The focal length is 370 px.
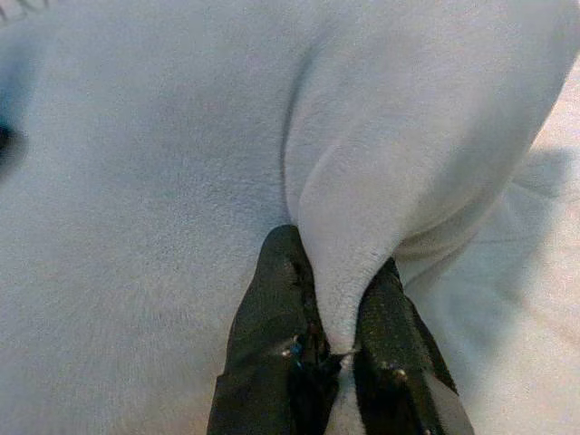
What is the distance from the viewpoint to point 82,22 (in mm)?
118

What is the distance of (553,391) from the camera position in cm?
20.2

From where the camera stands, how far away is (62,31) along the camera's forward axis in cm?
11.8

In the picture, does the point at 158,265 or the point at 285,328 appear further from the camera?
the point at 158,265

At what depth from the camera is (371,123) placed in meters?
0.084

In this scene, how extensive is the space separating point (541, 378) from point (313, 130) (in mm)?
211

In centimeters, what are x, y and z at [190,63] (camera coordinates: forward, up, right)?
(10.1, 4.1, -2.8)

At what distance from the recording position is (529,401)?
7.99 inches

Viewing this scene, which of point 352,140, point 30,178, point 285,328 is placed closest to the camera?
point 285,328

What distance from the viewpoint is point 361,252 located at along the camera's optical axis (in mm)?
68

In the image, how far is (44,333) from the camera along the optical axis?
8.9cm

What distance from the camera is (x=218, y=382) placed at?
0.208 feet

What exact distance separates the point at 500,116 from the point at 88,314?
111mm

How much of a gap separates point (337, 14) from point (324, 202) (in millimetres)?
52

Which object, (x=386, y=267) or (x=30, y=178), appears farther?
(x=30, y=178)

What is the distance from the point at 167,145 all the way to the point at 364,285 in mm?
65

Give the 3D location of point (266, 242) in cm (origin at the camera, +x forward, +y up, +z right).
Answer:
(8.2, -0.7, -0.5)

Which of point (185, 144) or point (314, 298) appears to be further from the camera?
point (185, 144)

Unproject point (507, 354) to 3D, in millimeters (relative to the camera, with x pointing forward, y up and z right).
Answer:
(220, -85, 130)

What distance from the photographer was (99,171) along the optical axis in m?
0.103

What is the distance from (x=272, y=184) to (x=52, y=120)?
0.071m

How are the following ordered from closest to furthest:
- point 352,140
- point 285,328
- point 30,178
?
point 285,328, point 352,140, point 30,178
